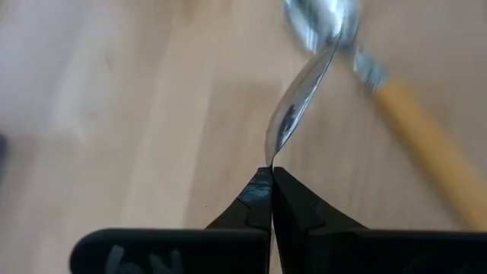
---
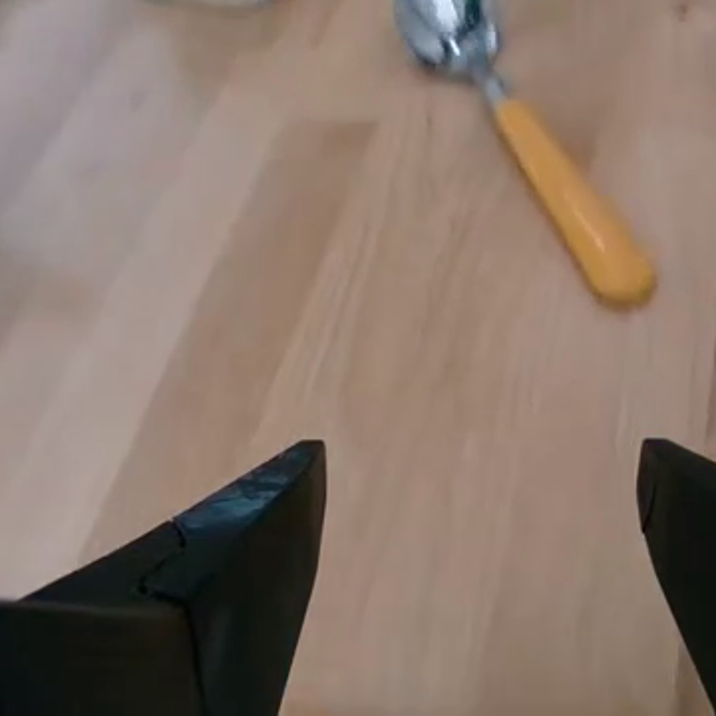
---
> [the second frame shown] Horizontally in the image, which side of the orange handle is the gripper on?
left
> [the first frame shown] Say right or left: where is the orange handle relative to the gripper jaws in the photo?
right
